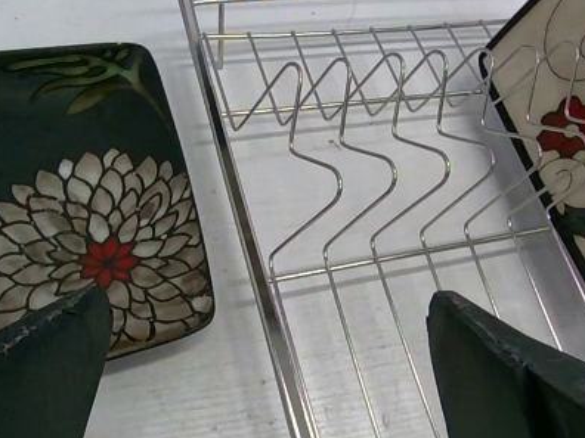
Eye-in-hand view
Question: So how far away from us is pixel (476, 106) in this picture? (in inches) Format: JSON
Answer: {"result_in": 16.7}

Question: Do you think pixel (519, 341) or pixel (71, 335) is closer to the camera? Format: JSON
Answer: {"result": "pixel (519, 341)"}

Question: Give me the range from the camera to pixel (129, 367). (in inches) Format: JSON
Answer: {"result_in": 11.6}

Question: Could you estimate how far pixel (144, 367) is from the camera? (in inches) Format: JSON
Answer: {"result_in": 11.7}

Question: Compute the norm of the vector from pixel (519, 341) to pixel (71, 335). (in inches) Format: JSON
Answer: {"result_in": 3.6}

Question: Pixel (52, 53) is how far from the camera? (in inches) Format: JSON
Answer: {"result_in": 13.7}

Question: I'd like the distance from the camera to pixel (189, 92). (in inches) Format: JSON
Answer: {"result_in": 15.2}

